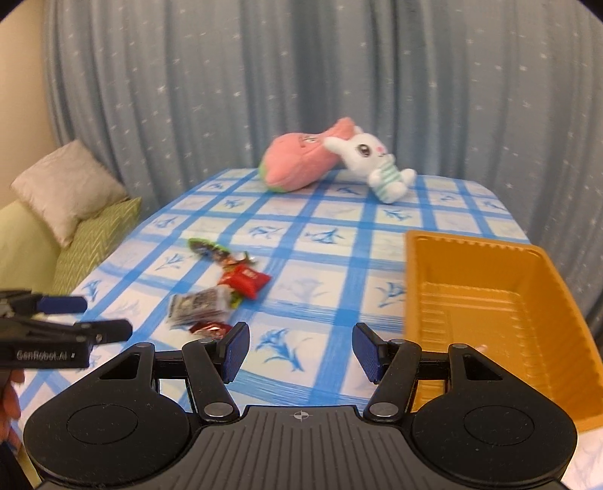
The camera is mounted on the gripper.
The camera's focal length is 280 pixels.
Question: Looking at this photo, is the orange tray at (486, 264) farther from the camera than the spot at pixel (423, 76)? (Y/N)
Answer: N

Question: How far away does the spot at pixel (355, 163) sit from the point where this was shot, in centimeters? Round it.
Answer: The spot at pixel (355, 163) sits 51 cm from the camera.

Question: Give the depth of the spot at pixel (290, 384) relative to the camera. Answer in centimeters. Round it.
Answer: Measured from the camera, the spot at pixel (290, 384) is 25 cm away.

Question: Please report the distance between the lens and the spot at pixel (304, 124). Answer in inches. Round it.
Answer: The spot at pixel (304, 124) has a depth from the camera of 31 in.

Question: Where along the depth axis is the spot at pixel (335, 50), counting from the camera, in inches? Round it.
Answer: Relative to the camera, the spot at pixel (335, 50) sits at a depth of 23 in.

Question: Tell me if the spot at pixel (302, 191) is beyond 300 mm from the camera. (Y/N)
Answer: Y

